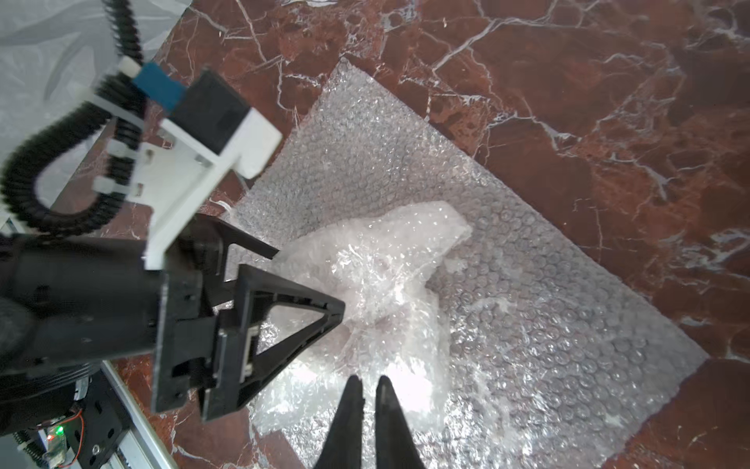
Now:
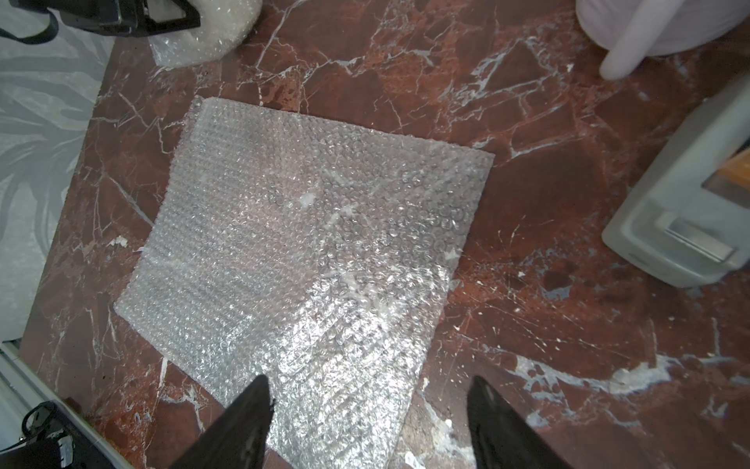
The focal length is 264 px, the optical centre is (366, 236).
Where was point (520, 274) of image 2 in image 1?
out of view
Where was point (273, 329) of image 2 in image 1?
hidden
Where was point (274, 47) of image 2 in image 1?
[464, 59]
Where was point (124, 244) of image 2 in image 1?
hidden
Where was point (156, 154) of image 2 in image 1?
[268, 101]
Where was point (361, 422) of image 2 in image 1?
out of view
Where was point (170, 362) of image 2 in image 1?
hidden
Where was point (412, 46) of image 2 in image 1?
[646, 161]
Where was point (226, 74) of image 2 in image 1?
[390, 56]
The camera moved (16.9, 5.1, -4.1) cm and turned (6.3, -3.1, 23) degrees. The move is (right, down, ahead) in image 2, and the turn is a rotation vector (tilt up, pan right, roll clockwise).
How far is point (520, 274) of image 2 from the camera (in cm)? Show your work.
In image 1: out of view, so can't triangulate
Depth ≈ 19.9 cm
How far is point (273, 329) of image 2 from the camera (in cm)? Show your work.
In image 1: hidden, so can't triangulate
Depth ≈ 27.0 cm
